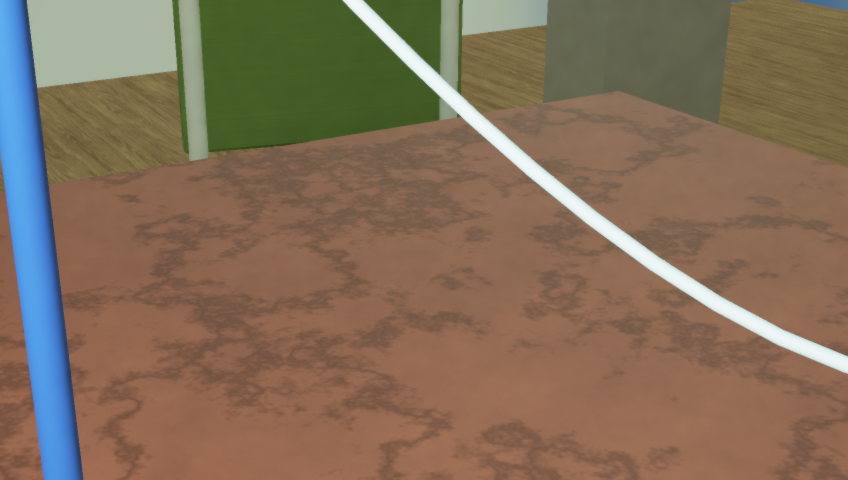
If I'm looking through this camera, how far away is the spot at pixel (532,165)?
=> 27 centimetres.
Can you tell me whether the spot at pixel (741,260) or the spot at pixel (39,313) is closer to the camera?
=> The spot at pixel (39,313).
Of the spot at pixel (249,212) and the spot at pixel (627,21), which sits deeper in the scene?
=> The spot at pixel (627,21).
